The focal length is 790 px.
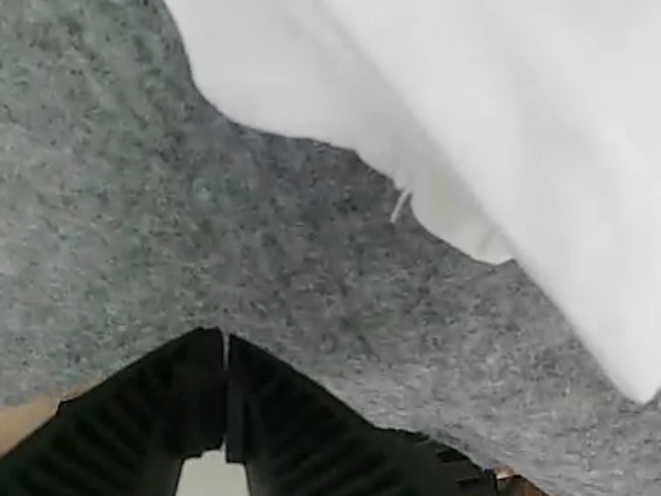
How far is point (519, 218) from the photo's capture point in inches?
3.85

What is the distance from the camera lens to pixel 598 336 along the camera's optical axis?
0.107 metres

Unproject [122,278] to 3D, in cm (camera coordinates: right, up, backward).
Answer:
(-5.3, -0.8, -19.9)

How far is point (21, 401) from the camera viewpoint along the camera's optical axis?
23.7cm

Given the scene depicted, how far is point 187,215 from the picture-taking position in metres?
0.184

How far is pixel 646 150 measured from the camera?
0.320 feet

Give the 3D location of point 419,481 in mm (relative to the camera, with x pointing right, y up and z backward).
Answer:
(11, -28, -98)

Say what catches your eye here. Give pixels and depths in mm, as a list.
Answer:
- white shirt (542,32): 89 mm

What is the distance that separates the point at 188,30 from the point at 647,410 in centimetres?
15.2

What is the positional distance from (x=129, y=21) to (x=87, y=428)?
0.086m

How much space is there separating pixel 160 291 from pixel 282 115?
11.0 cm

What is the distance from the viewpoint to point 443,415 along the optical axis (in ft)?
0.688

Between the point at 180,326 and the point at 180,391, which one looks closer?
the point at 180,391

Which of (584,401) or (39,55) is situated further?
(584,401)

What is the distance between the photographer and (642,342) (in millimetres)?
109

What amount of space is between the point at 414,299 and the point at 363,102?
0.096m

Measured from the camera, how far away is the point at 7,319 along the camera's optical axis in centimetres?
21.3

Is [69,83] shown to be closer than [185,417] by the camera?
No
